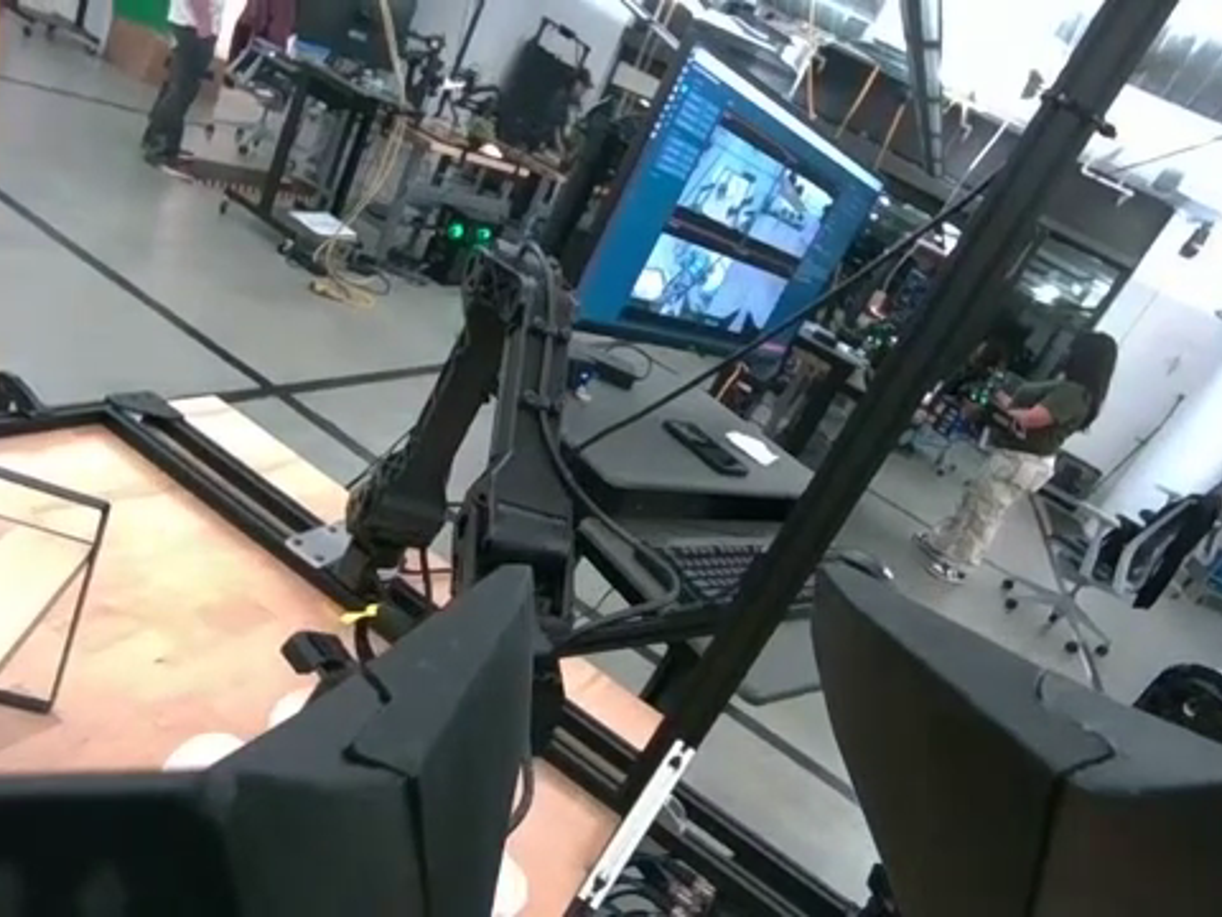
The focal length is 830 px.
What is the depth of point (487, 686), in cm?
7.8
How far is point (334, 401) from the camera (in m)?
3.212
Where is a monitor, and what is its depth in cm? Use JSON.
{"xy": [739, 205], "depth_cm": 125.8}
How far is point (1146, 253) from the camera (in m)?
5.019
